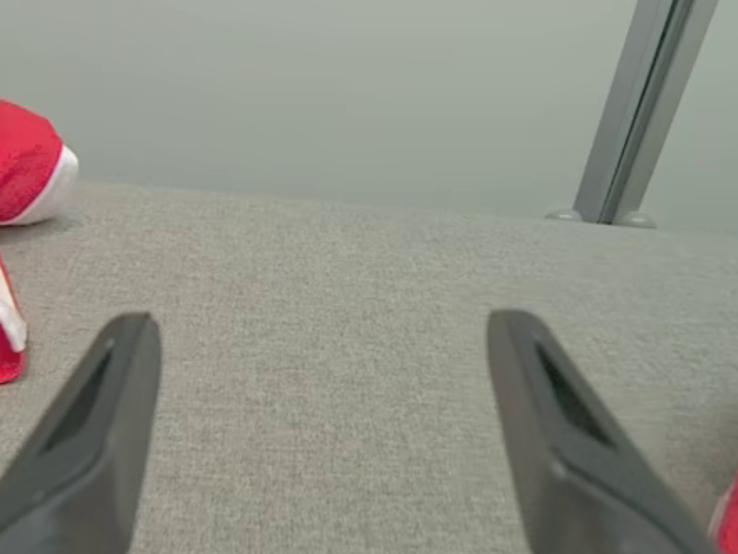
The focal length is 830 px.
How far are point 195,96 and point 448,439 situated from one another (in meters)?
0.467

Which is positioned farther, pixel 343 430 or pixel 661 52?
pixel 661 52

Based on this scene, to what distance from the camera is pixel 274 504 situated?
0.762 ft

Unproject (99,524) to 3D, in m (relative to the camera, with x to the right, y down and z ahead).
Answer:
(-0.025, 0.023, 0.080)

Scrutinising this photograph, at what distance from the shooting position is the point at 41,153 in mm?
329

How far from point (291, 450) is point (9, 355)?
0.316ft

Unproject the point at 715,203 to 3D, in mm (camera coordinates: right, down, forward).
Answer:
(312, -66, 759)

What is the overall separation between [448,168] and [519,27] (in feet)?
0.429

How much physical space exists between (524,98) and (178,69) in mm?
279

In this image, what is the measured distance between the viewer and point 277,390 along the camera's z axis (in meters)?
0.273

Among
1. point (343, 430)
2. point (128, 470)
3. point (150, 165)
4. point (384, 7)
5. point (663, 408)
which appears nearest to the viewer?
point (128, 470)

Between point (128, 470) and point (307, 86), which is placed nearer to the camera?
point (128, 470)

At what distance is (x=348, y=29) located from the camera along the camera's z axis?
0.635 meters

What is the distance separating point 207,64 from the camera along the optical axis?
642 millimetres

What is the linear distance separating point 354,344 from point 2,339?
4.61 inches

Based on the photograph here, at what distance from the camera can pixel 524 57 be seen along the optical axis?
66.0cm

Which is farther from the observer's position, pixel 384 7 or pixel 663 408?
pixel 384 7

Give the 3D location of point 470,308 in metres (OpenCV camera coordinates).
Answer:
(0.040, 0.012, 0.334)

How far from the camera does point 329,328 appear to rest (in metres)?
0.307

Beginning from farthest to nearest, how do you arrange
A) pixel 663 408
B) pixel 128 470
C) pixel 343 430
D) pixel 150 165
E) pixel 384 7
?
1. pixel 150 165
2. pixel 384 7
3. pixel 663 408
4. pixel 343 430
5. pixel 128 470

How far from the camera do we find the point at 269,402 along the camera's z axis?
0.266m

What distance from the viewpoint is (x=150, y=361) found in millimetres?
97

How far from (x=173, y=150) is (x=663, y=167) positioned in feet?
1.385
